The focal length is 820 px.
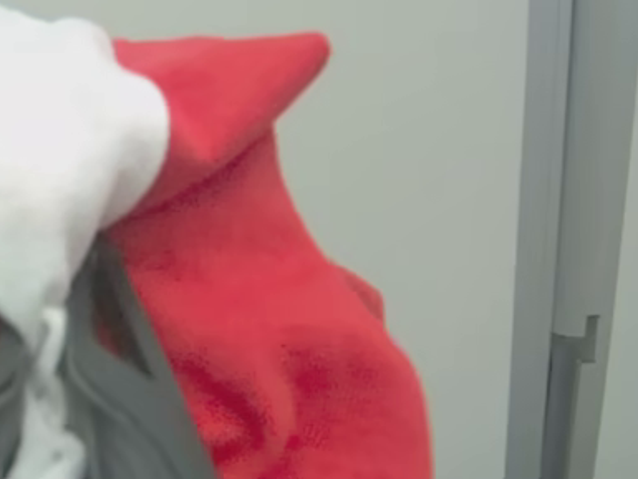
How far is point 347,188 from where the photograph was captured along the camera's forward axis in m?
0.512

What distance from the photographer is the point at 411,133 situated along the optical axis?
515 mm

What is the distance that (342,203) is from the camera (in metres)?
0.514

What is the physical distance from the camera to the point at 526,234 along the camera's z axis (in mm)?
559

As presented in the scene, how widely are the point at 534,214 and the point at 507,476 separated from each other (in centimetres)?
18.4

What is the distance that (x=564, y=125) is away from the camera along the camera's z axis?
0.544 m

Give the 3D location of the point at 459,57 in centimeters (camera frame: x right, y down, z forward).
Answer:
(7.8, -10.6, 51.1)

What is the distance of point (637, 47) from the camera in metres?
0.547

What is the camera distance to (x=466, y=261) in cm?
55.2

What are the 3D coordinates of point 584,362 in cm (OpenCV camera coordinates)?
(16.5, 8.0, 60.4)

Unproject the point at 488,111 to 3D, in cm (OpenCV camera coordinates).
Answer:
(9.5, -7.6, 52.6)

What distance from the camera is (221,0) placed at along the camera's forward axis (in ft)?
1.501

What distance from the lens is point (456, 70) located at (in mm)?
512
